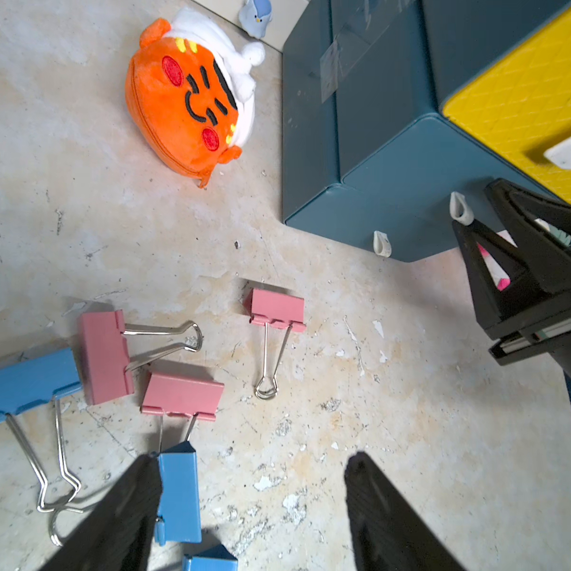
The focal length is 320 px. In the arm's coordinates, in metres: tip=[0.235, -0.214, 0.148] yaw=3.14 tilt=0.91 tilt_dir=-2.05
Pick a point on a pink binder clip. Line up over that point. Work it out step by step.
Pink binder clip: pixel (109, 363)
Where the gripper would land: (151, 430)
Error right in the image ≈ -0.031 m
Error up in the image ≈ 0.037 m
Image right, in the arm's axes = (cos(yaw), sin(yaw)) = (cos(3.14), sin(3.14)) = (-1.000, 0.002)
Image up, in the arm's axes = (-sin(yaw), cos(yaw)) = (-0.002, -1.000)
Move = error right × image right + error up × image up = -0.031 × (-1.000, 0.002) + 0.037 × (-0.002, -1.000) = (0.031, -0.037) m
Target = tip + move = (0.235, -0.214) + (0.031, -0.037) = (0.266, -0.251) m
Length of the move = √(0.031² + (-0.037)²) = 0.048 m
Lined up to begin with (within 0.02 m)? 0.048 ≥ 0.02, so no
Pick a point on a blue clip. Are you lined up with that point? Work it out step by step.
Blue clip: pixel (21, 387)
Where the gripper would land: (151, 430)
Error right in the image ≈ -0.073 m
Error up in the image ≈ 0.024 m
Image right, in the arm's axes = (cos(yaw), sin(yaw)) = (cos(3.14), sin(3.14)) = (-1.000, 0.002)
Image up, in the arm's axes = (-sin(yaw), cos(yaw)) = (-0.002, -1.000)
Move = error right × image right + error up × image up = -0.073 × (-1.000, 0.002) + 0.024 × (-0.002, -1.000) = (0.073, -0.024) m
Target = tip + move = (0.235, -0.214) + (0.073, -0.024) = (0.308, -0.238) m
Length of the move = √(0.073² + (-0.024)²) = 0.077 m
Lined up (within 0.02 m)? 0.077 ≥ 0.02, so no
